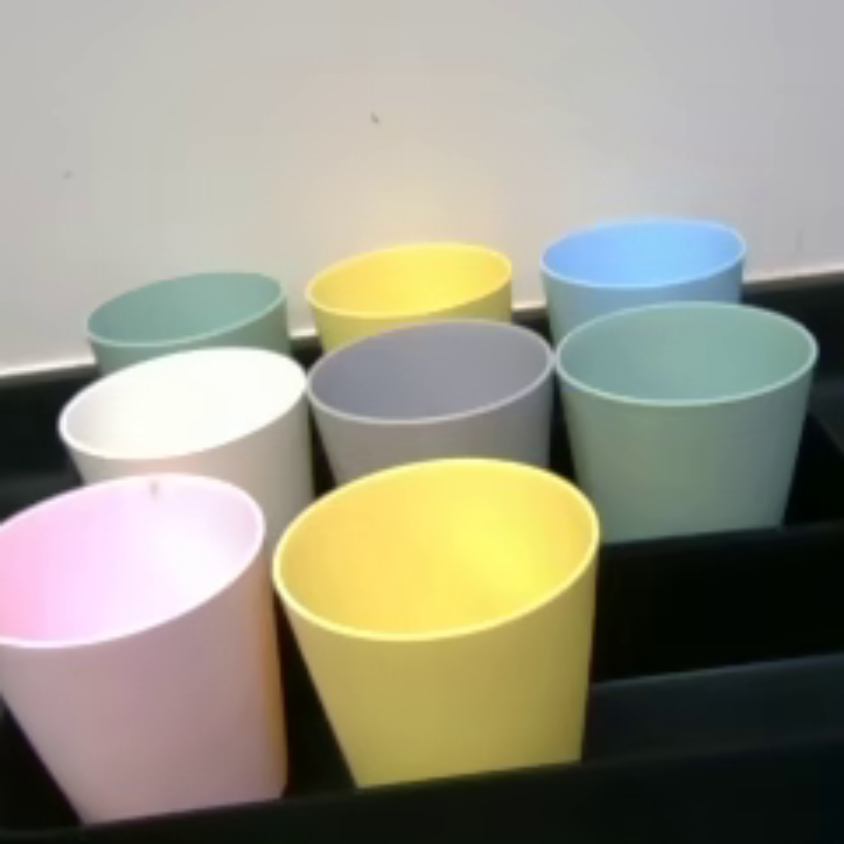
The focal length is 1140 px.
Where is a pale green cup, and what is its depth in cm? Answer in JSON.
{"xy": [681, 369], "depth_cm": 37.5}
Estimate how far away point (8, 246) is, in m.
0.478
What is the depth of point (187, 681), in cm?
26.1
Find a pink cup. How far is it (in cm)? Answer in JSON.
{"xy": [106, 590], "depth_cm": 30.2}
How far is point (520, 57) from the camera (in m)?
0.448
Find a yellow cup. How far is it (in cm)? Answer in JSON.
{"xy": [439, 555], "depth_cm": 30.0}
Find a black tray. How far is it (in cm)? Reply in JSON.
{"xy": [821, 677], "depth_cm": 34.4}
